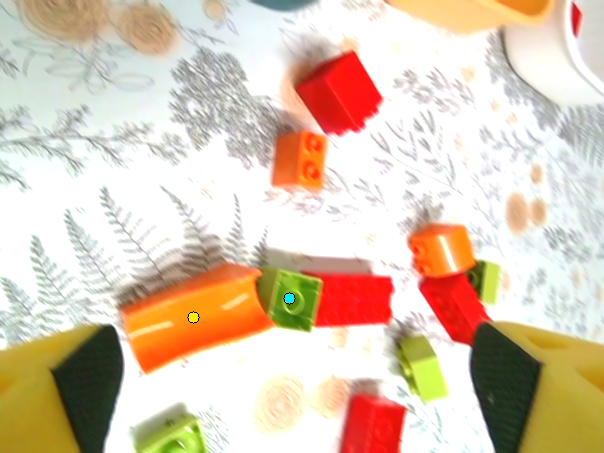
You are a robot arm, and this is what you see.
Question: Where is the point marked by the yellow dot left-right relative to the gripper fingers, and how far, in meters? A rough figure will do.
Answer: Left 0.05 meters

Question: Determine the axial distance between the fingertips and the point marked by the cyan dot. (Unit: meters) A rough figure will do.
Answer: 0.13 meters

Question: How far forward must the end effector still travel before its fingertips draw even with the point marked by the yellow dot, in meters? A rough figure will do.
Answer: 0.10 meters

